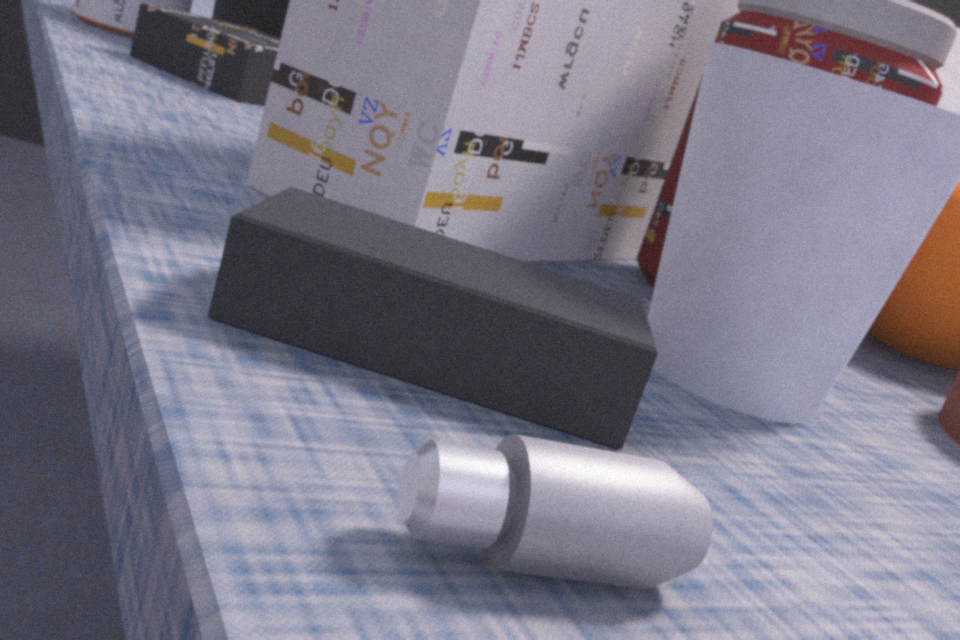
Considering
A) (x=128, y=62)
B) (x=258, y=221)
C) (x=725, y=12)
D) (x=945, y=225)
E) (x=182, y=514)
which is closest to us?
(x=182, y=514)

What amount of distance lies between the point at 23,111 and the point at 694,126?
2.917m

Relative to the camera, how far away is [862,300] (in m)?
0.240

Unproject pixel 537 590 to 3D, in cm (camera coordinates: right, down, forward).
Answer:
(0.8, 3.8, 13.9)

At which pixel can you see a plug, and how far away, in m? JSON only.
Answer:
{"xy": [558, 510], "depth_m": 0.133}

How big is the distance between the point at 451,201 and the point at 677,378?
0.084 meters

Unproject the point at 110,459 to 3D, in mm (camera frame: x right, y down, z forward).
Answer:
(-66, 25, 178)

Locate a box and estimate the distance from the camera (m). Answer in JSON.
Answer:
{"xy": [437, 314], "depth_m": 0.194}

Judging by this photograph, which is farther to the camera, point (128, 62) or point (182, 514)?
point (128, 62)

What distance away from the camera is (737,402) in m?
0.248

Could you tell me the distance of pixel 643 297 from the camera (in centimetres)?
34.2

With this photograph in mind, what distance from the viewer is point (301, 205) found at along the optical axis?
0.706 feet

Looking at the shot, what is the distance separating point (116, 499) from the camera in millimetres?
168

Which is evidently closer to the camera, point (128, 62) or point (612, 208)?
point (612, 208)

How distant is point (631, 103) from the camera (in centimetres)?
34.8

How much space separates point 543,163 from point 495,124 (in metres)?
0.034

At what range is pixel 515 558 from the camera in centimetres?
13.4

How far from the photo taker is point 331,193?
0.297m
